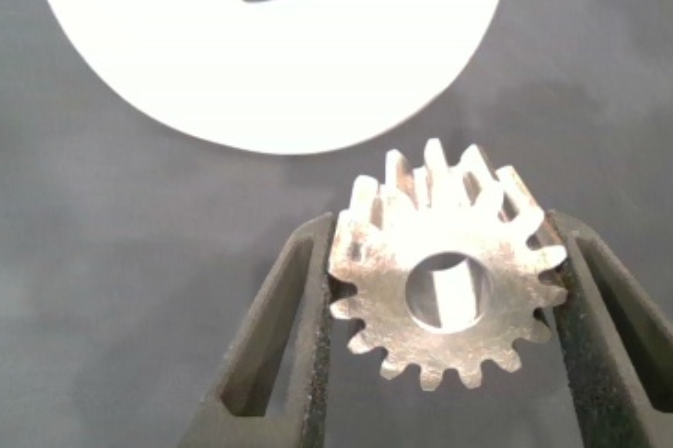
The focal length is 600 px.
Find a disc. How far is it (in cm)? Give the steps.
Location: (135, 39)
Edges: (70, 41), (480, 41)
Size in pixels = 480 - 70 = 410 px
Physical size ≈ 13.0 cm
Depth = focal length * physical size / size in pixels = 600 * 13.0 / 410 = 19.0 cm
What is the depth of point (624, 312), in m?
0.094
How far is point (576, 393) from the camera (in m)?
0.098
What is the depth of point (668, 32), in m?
0.188
